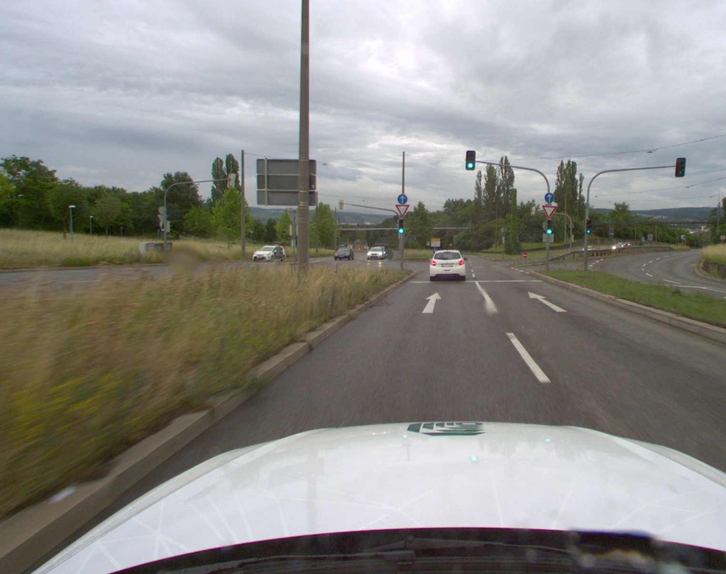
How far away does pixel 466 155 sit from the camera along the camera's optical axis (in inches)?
940

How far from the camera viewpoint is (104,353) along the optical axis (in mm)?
5008

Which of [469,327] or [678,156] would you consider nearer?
[469,327]

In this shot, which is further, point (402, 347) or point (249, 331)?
point (402, 347)

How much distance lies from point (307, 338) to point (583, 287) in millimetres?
10648

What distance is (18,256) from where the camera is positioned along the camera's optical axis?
27.0 metres

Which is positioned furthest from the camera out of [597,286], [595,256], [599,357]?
[595,256]

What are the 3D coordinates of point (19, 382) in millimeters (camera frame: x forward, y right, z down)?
(3983, -2484, 674)

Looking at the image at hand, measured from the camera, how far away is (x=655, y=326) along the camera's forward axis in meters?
8.13

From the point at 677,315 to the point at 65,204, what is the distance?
60500 millimetres

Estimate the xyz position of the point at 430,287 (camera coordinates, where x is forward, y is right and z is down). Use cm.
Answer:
(1768, 269, 3)

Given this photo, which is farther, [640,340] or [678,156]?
[678,156]

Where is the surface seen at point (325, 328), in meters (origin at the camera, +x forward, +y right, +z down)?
(8.60, -0.60, 0.72)

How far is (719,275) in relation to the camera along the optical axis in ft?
86.9

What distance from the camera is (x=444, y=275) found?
66.8ft

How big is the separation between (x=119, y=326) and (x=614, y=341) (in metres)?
6.79

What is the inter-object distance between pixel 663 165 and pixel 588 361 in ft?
74.4

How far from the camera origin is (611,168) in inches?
923

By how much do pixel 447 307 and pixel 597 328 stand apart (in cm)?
432

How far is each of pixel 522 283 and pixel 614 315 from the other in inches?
359

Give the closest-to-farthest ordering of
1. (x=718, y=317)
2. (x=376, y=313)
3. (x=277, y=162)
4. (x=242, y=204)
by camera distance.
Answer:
(x=718, y=317) → (x=376, y=313) → (x=277, y=162) → (x=242, y=204)

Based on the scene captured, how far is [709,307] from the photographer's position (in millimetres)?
8820

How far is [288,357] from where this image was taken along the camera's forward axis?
6.55 metres
